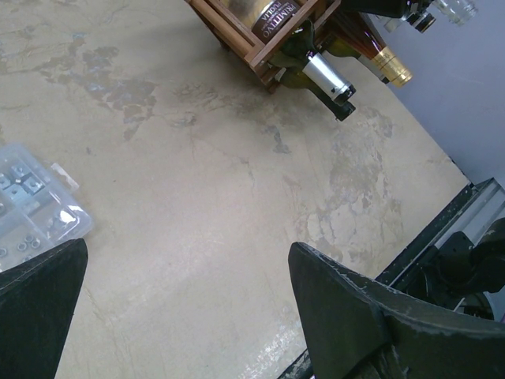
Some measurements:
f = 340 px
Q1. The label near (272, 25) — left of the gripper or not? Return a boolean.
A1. False

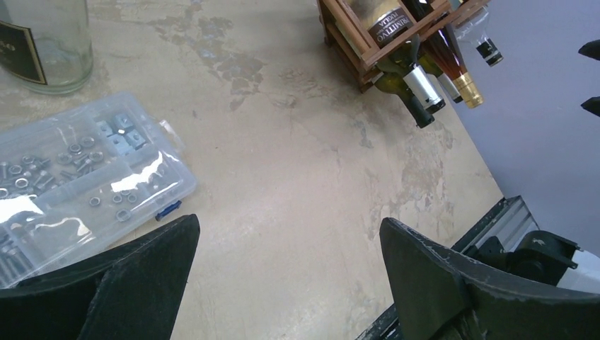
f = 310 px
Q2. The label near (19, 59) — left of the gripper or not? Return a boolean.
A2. True

